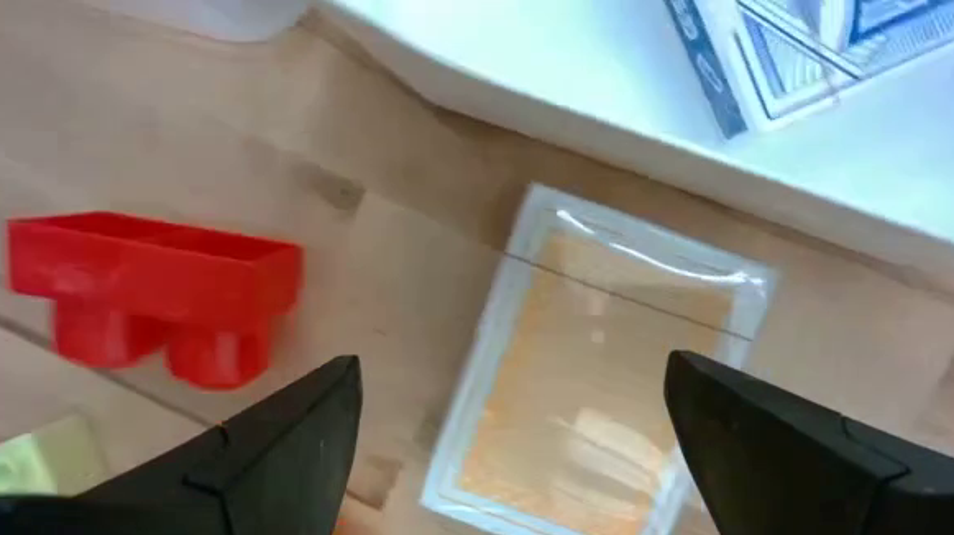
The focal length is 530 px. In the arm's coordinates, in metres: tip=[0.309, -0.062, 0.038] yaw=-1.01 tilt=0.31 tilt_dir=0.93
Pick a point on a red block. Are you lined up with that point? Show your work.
Red block: pixel (160, 296)
Spot straight below the gripper: (528, 345)
Offset right in the image: about -0.088 m
Offset up in the image: about 0.015 m
Image right, in the arm's axes = (cos(yaw), sin(yaw)) = (cos(-1.01), sin(-1.01)) = (0.532, -0.847)
Image up, in the arm's axes = (-sin(yaw), cos(yaw)) = (0.847, 0.532)
Move = offset right * image right + offset up * image up = -0.088 * (0.532, -0.847) + 0.015 * (0.847, 0.532) = (-0.034, 0.083) m
Goal = tip + move = (0.309, -0.062) + (-0.034, 0.083) = (0.275, 0.021) m
Length of the move = sqrt((-0.034)^2 + 0.083^2) = 0.090 m
Lined up (within 0.02 m)? 0.090 >= 0.02, so no
